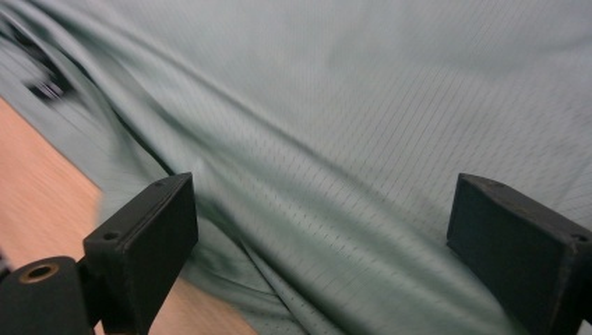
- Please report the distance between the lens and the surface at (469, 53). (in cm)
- Roughly 14 centimeters.
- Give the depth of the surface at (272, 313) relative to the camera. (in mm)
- Estimated at 94 millimeters.
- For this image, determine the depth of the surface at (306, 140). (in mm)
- The camera is 127 millimeters from the surface at (306, 140).
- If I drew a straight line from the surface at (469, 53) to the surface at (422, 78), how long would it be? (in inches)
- About 1 inch apart.
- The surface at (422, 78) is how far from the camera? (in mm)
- Estimated at 145 millimeters.
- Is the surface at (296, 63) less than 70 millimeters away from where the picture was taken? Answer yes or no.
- No
